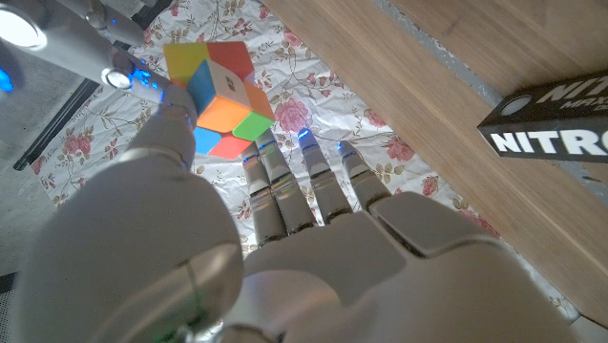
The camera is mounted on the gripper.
distance camera the spot at [534, 150]
Give it in inches. Round it. Answer: 7
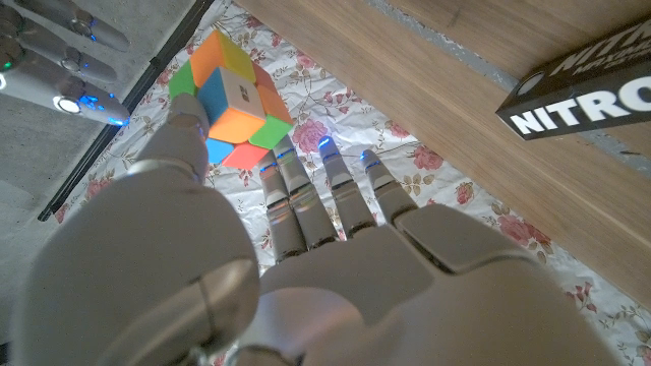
distance camera the spot at [357, 144]
Give it in inches. Round it. Answer: 21
